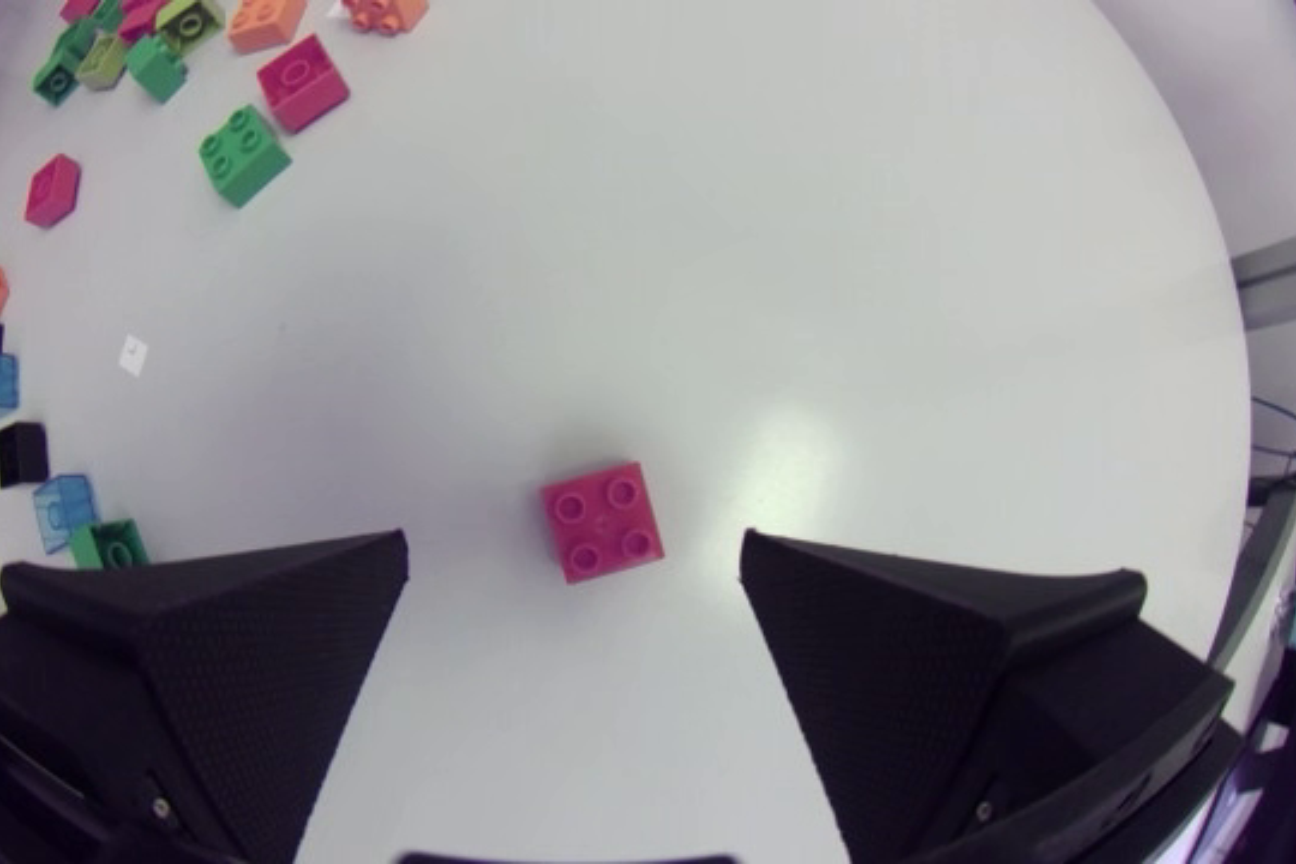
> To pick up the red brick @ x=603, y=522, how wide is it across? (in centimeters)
roughly 3.1 cm
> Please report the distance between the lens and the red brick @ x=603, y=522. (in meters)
It's about 0.163 m away.
